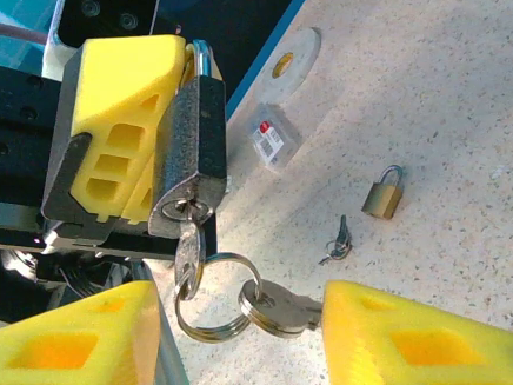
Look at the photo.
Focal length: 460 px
teleop here, will the small padlock located at (384,194) fit between the pads at 4 centimetres open? Return a boolean. true
Between the dark grey padlock located at (197,135) and the small padlock located at (384,194), what's closest to the camera? dark grey padlock
What is the direct line distance between the key located at (190,253) and the dark grey padlock located at (197,135) in cm? Digits only. 2.7
